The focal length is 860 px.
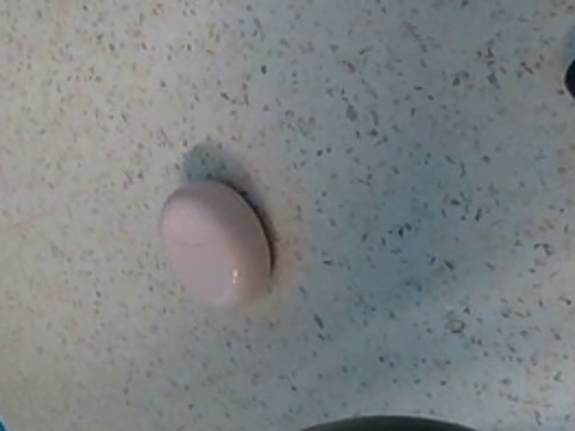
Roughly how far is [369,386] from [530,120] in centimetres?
12.7

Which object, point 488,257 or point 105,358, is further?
point 105,358

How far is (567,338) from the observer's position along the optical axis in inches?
8.99

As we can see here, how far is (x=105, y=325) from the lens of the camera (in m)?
0.441

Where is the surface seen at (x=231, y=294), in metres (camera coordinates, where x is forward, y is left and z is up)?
(0.311, 0.019, -0.028)

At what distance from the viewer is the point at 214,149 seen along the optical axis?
317 millimetres

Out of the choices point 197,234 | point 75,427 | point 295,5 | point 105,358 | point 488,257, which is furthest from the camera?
point 75,427

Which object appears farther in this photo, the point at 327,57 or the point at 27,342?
the point at 27,342

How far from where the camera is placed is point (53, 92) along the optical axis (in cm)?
39.4

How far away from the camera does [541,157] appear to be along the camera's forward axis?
0.214 meters

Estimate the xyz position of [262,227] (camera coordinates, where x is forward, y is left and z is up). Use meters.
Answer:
(0.306, 0.008, -0.004)

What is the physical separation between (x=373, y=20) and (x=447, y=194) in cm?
5.4

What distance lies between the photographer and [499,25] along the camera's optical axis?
20.9cm

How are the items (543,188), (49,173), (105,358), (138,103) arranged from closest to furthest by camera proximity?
(543,188), (138,103), (49,173), (105,358)

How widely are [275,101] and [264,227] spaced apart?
0.170 feet

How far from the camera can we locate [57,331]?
490 mm

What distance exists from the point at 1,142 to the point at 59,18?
11.3 centimetres

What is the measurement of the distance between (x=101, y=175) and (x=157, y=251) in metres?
0.045

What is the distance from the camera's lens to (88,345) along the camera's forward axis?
46.6cm

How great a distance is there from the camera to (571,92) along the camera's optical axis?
19.1cm

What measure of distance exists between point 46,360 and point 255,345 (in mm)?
217

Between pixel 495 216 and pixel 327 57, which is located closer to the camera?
pixel 495 216

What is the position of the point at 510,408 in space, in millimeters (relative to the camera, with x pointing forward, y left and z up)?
(254, -67, -58)
